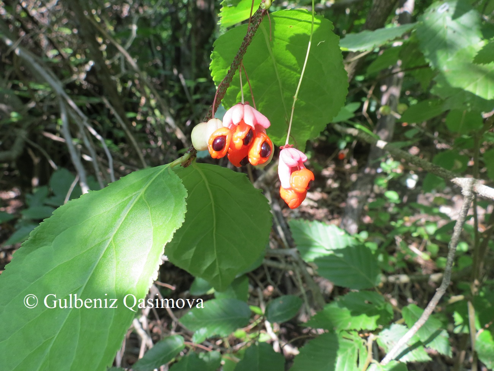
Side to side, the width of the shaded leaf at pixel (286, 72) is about 0.040 m.
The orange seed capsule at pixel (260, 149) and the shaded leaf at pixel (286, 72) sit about 0.032 m from each other.
